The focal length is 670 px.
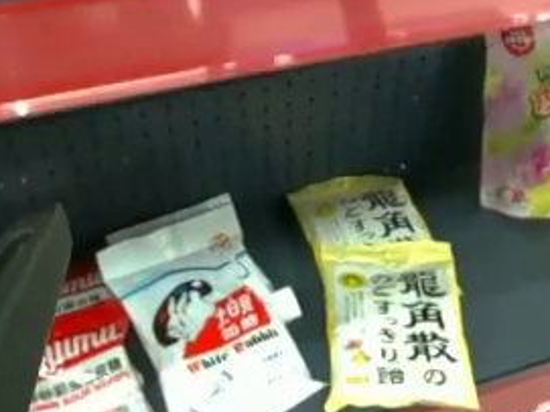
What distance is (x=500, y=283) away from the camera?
679 mm

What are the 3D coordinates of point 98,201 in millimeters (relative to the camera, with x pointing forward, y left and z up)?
(694, 182, 3)

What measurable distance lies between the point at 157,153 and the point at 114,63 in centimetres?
42.3

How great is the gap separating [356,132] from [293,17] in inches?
18.81

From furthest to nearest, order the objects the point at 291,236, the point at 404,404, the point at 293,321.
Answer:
the point at 291,236
the point at 293,321
the point at 404,404

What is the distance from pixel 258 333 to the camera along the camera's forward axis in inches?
23.25

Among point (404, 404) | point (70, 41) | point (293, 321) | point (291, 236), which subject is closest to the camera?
point (70, 41)

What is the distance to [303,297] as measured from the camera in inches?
25.97

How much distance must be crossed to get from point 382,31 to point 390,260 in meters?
0.419

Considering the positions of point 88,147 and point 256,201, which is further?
point 256,201

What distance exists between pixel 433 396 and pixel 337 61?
1.106 feet

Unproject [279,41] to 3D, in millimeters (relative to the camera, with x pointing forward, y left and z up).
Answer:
(273, -2, 65)

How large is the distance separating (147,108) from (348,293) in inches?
10.30

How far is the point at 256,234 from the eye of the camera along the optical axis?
2.384 ft

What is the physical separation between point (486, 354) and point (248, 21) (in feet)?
1.505

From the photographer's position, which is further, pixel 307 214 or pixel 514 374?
pixel 307 214

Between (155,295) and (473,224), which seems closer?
(155,295)

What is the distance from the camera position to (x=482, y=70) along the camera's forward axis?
69.9cm

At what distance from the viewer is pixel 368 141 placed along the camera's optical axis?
29.78 inches

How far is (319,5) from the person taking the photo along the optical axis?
0.273 metres

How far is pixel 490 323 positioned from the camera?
2.106 ft

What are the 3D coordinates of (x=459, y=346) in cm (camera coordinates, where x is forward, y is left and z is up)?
(59.5, -17.0, -12.9)

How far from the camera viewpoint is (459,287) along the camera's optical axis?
0.676 meters
